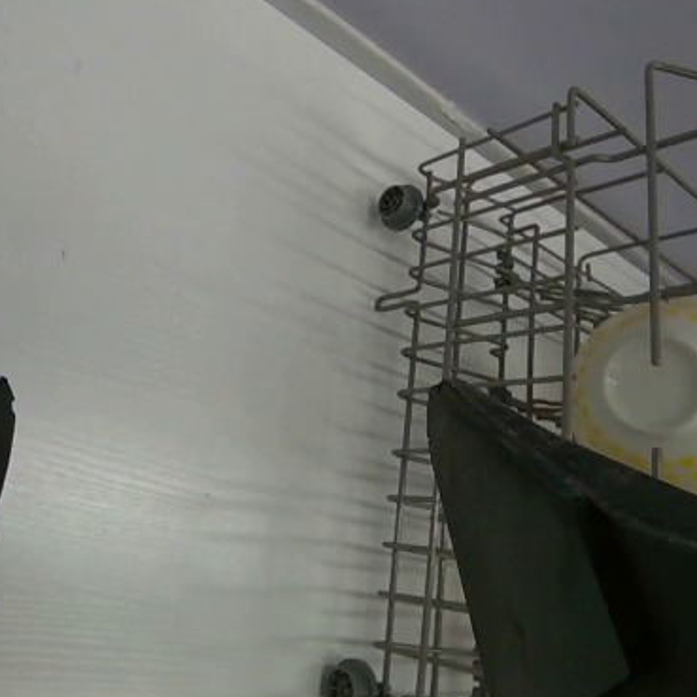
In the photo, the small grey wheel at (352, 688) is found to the right of the gripper.
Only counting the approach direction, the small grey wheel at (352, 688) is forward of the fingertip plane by 0.6 inches.
